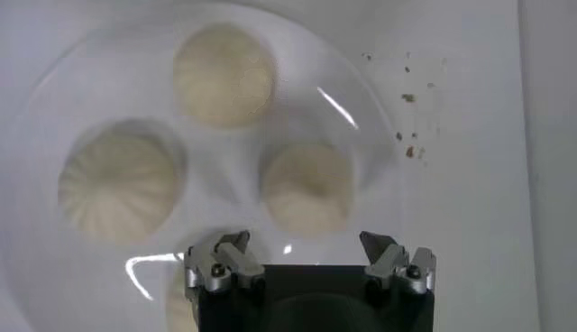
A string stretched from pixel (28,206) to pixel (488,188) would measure forty-one centimetres.
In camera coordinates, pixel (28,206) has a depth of twenty-one centimetres.
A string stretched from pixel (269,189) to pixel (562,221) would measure thirty centimetres.
